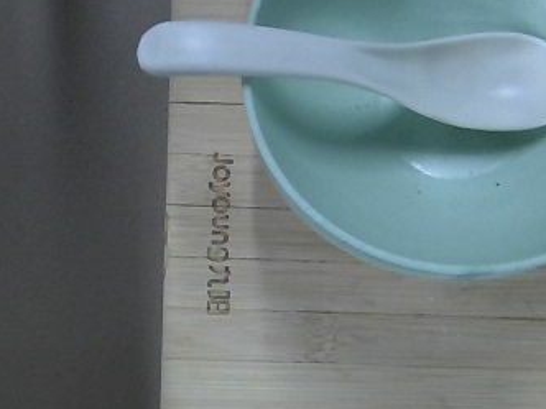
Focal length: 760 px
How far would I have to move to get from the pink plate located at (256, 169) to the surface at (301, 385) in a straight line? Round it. not in the image
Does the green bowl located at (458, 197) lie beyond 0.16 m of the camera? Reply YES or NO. YES
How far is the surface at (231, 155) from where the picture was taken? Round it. 0.33 m
